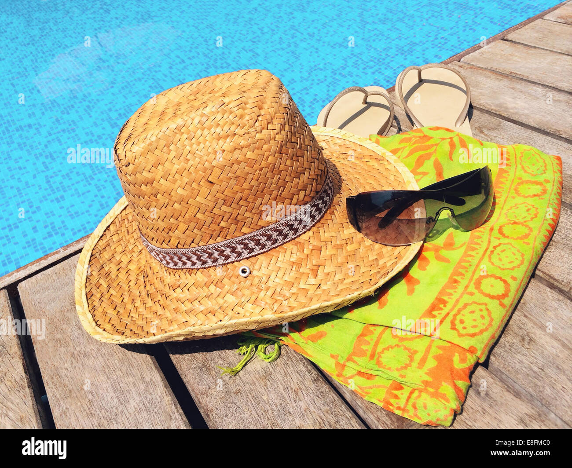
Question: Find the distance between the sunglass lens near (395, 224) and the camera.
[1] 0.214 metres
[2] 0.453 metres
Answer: 2

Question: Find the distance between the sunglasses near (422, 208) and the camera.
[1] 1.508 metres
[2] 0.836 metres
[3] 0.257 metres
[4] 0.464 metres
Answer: 4

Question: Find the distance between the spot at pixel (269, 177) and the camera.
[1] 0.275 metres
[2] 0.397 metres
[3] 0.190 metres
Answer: 2

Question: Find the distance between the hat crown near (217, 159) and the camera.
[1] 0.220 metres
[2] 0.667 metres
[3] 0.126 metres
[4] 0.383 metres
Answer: 4

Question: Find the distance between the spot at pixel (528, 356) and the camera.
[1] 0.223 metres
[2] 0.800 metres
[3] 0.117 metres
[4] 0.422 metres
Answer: 4

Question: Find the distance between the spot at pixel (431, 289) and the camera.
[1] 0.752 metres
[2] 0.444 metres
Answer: 2

